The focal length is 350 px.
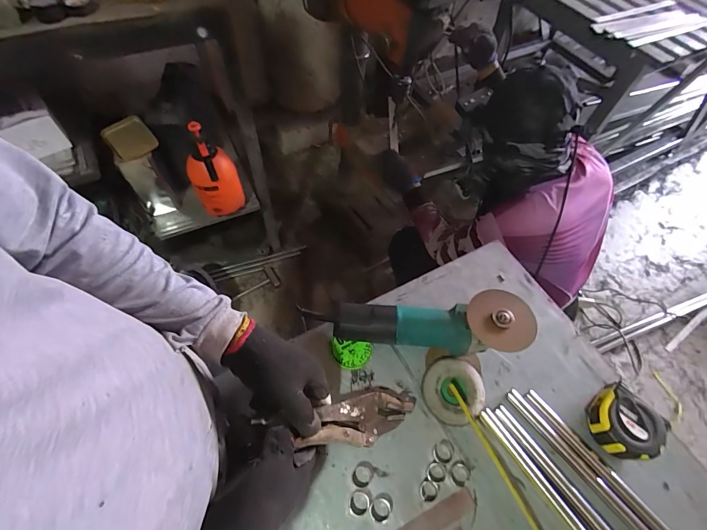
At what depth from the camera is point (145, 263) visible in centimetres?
38.2

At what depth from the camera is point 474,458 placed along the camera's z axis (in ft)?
1.57

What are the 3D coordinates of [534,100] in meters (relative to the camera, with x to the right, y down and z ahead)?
(0.375, -0.342, 0.733)

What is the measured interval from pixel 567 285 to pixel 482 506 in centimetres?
65.8

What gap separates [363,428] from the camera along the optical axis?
0.46 metres

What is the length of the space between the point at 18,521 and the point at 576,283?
1.08 m

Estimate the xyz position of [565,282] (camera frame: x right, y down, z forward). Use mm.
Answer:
(545, 45, 908)

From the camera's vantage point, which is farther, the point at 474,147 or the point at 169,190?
the point at 474,147

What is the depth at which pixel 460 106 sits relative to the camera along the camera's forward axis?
35.43 inches

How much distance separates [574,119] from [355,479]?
2.522ft

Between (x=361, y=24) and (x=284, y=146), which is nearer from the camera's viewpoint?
(x=361, y=24)

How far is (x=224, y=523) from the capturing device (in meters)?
0.33

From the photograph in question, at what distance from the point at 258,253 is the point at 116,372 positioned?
137.6 cm

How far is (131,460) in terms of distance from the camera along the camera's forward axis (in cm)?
25.9

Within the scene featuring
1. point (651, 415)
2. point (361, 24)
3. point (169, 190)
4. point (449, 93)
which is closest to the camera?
point (651, 415)

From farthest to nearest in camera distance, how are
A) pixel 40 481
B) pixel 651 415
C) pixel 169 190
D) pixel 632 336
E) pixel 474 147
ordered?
pixel 474 147 > pixel 632 336 > pixel 169 190 > pixel 651 415 > pixel 40 481

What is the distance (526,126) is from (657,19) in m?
0.93

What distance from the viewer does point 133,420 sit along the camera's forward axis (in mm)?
270

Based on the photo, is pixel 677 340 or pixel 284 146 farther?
pixel 284 146

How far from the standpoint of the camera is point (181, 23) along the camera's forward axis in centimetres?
77.2

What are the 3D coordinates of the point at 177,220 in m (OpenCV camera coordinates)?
(-0.618, -0.158, 1.239)

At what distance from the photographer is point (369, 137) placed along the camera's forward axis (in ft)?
4.17

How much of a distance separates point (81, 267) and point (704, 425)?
6.662 ft
